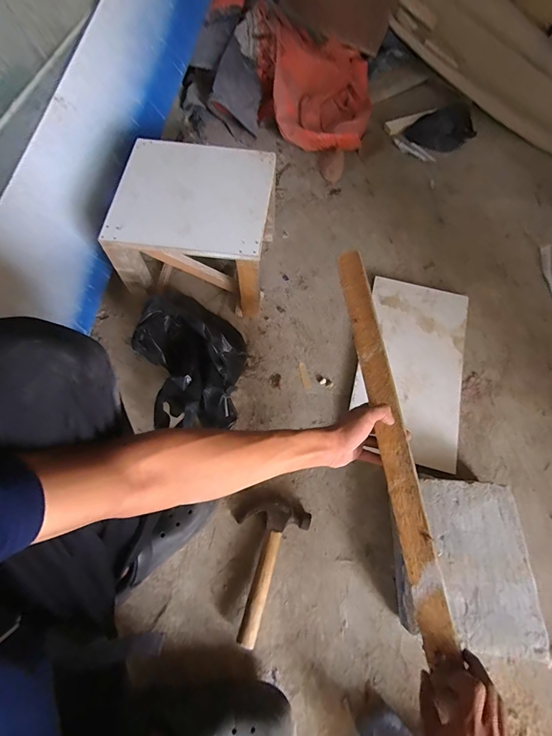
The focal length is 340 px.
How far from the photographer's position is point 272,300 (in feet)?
2.64

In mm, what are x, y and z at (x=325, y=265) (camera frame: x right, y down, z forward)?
(126, -259, 850)

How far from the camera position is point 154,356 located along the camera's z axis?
0.64 metres

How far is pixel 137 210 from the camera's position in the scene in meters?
0.62

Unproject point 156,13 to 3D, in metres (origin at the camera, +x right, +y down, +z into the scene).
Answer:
(-0.323, -0.961, 0.912)

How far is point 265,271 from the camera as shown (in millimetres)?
836

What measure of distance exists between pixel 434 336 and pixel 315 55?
3.166ft

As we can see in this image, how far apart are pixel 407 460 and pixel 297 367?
33.3cm

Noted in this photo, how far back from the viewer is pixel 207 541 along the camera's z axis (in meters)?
0.60

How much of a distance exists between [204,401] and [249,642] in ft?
1.29

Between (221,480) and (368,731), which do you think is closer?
(221,480)

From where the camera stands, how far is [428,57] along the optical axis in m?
1.12

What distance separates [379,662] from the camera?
1.783ft

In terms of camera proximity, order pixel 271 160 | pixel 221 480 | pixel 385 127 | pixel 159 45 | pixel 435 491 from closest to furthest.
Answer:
pixel 221 480
pixel 435 491
pixel 271 160
pixel 159 45
pixel 385 127

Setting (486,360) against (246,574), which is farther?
(486,360)

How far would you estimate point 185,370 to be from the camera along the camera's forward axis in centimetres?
65.1

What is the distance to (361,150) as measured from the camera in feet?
3.33

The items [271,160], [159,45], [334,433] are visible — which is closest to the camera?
[334,433]

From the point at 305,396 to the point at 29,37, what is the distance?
94.2 cm

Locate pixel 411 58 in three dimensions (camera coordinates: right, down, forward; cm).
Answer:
(45.6, -104.1, 113.1)

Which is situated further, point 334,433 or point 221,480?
point 334,433

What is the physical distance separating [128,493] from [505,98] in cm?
159.2

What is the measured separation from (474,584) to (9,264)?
98.1 cm
